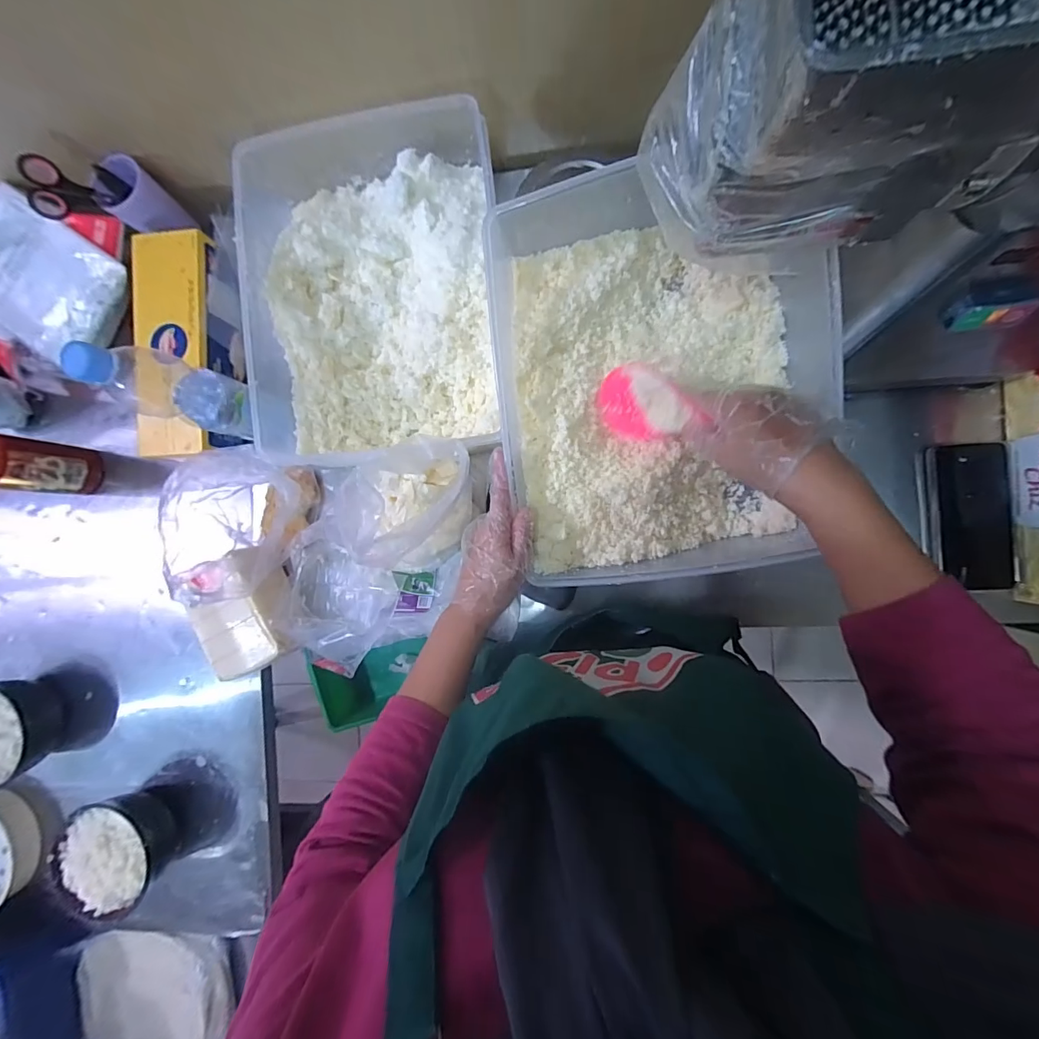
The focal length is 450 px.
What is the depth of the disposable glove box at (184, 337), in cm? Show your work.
Edge pixels: (170, 231), (170, 457)
Real size ≈ 28.9 cm
Size in the image = 457 − 231 = 226 px
Depth = focal length × real size / size in the image = 450 × 28.9 / 226 = 57.5 cm
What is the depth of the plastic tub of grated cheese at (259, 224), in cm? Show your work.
Edge pixels: (294, 126), (294, 453)
Real size ≈ 38.6 cm
Size in the image = 453 − 126 = 327 px
Depth = focal length × real size / size in the image = 450 × 38.6 / 327 = 53.1 cm
